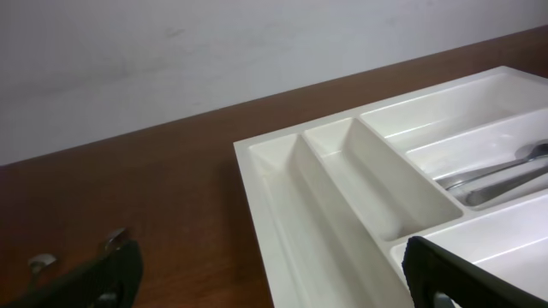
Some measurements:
Query: left/right distance from the fingertips to the metal spoon located at 454,180
Report lengths in centimeters. Format: JSON Count right as positive.
Result: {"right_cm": 20.6}
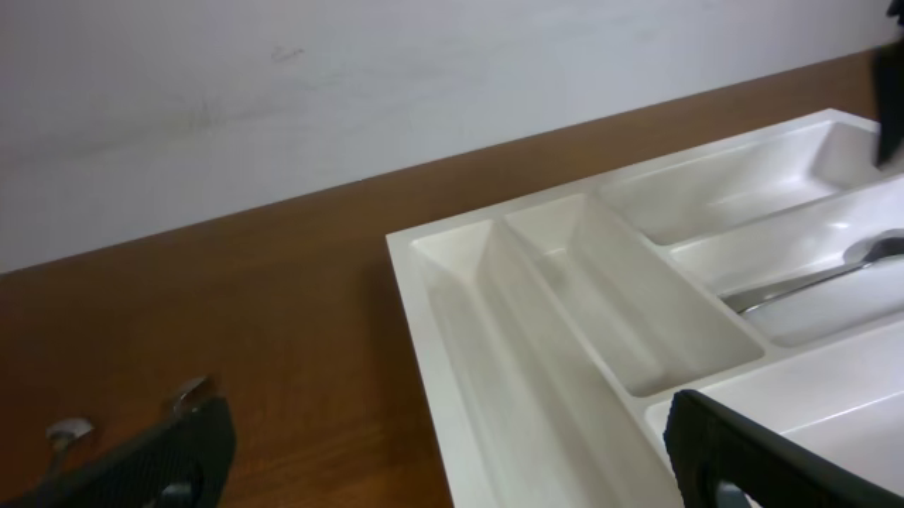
Query: left/right distance from the fingertips to the metal spoon
Report lengths in centimeters. Format: JSON Use signs: + is right.
Result: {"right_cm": 22.4}
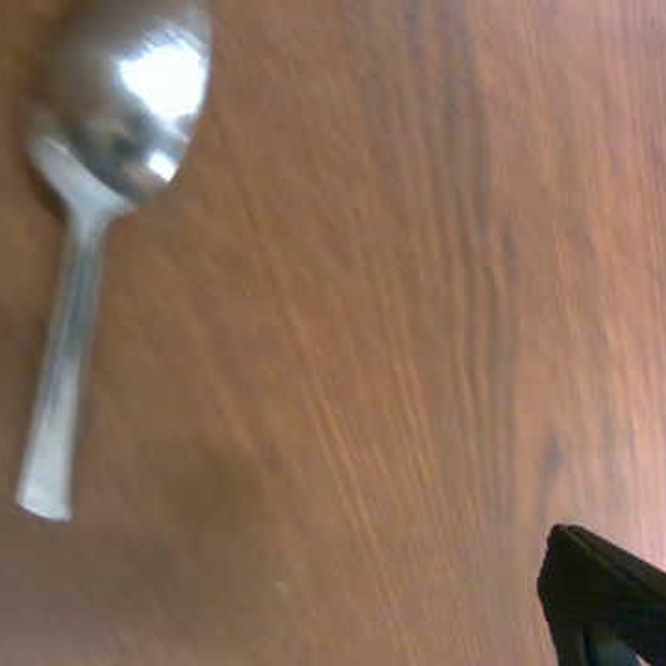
Query: left/right distance from the fingertips to the spoon
Report lengths in centimeters. Format: JSON Positive means right.
Result: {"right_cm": -3.6}
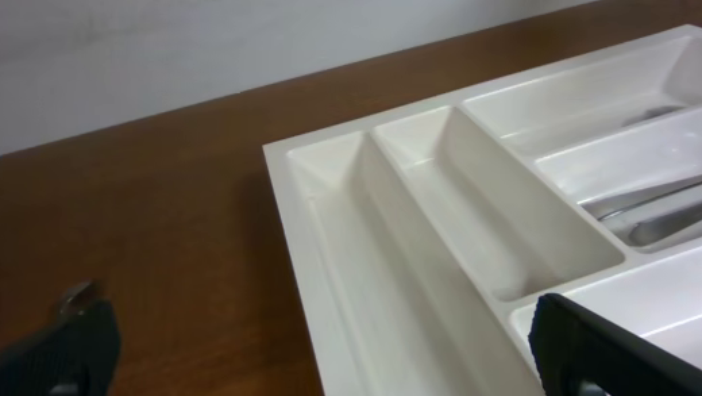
Query: left/right distance from the fingertips to the metal spoon located at 616,204
Report lengths in centimeters. Format: JSON Positive means right.
Result: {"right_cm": 21.1}
